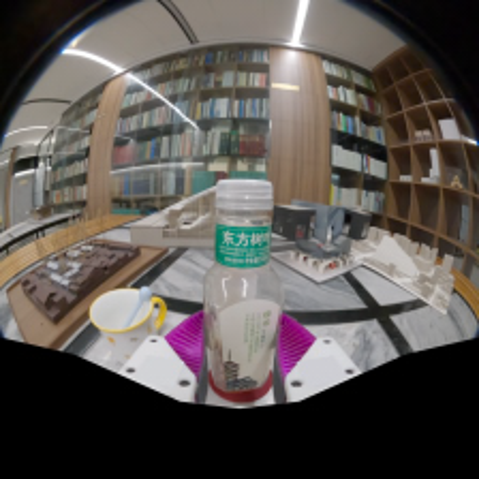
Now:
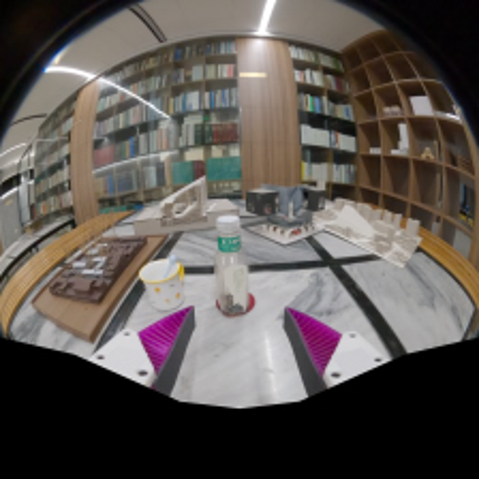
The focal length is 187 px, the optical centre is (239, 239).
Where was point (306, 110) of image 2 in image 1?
[339, 129]
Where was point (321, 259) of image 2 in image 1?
[366, 307]
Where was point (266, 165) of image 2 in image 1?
[293, 185]
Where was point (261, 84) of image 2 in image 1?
[294, 97]
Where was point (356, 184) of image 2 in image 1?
[383, 214]
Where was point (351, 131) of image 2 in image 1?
[382, 156]
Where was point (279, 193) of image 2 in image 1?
[316, 212]
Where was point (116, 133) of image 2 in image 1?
[139, 132]
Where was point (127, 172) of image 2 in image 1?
[145, 174]
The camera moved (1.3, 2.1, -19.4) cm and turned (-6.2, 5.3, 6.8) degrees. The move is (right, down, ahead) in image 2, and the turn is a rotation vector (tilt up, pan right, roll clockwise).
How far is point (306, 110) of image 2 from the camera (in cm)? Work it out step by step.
In image 1: (339, 129)
Lens distortion: too large to triangulate
Estimated depth ≈ 190.8 cm
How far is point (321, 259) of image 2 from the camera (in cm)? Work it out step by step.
In image 1: (366, 307)
Lens distortion: too large to triangulate
Estimated depth ≈ 58.4 cm
